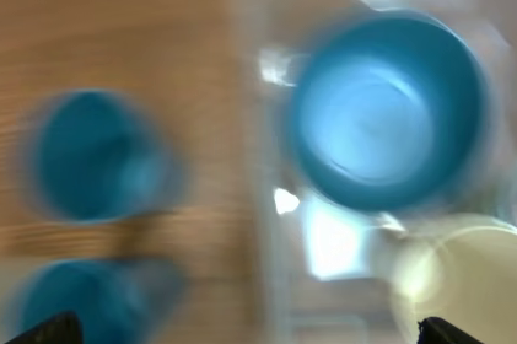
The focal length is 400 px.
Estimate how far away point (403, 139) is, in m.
0.379
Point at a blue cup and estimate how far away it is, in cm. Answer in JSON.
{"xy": [387, 117], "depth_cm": 38.1}
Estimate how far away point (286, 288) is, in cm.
40.7
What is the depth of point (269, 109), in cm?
42.0
